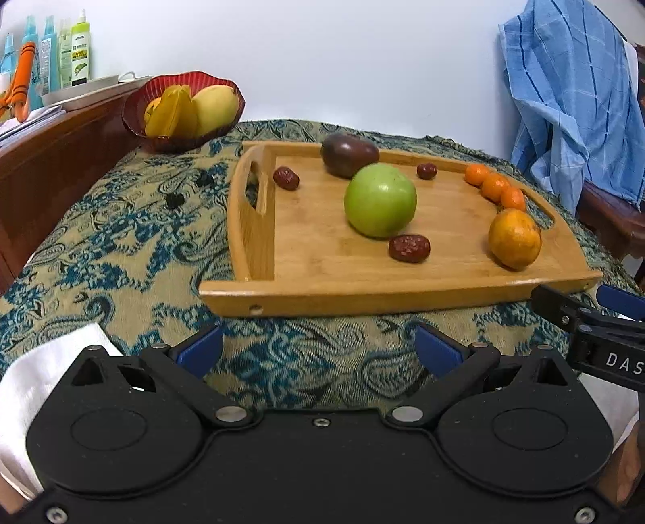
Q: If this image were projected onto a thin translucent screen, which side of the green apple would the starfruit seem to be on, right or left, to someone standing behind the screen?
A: right
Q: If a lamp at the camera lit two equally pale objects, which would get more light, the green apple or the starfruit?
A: the green apple
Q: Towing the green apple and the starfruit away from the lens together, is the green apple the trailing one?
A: yes
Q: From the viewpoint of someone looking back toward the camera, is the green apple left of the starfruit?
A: yes
